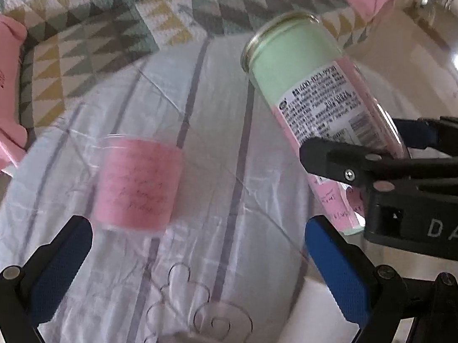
[request] If the white roll is pushed straight away from the pink cup, which way does the white roll slide in the image, right or left?
[reply] right
[request] With y growing downward, would a filter keeping objects whose y is smaller than the y of the pink cup keep the white roll?
[reply] no
[request] If the white roll and the pink cup were both pushed leftward across the camera's view, which of the pink cup or the white roll would be in the lead?
[reply] the pink cup
[request] If you slide a sheet of paper down over the printed photo from its top edge, which of the pink cup or the white roll gets hidden first?
[reply] the pink cup
